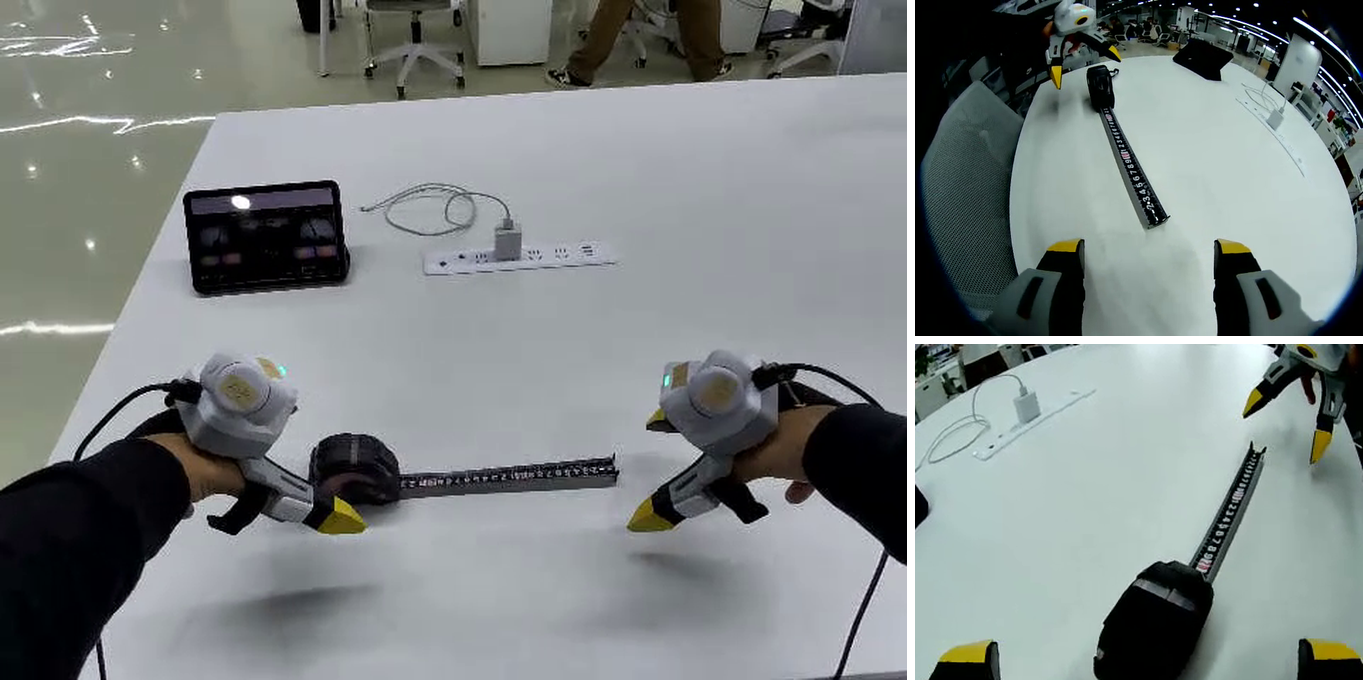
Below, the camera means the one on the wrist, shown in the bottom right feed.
range the case at x=1151, y=625 to the surface at x=974, y=461 (centimeters): 41.3
measured depth of the case at x=1151, y=625 (centimeters): 10.7
estimated depth of the surface at x=1004, y=490 (centimeters): 30.4
depth at the surface at x=974, y=627 (centimeters): 17.9
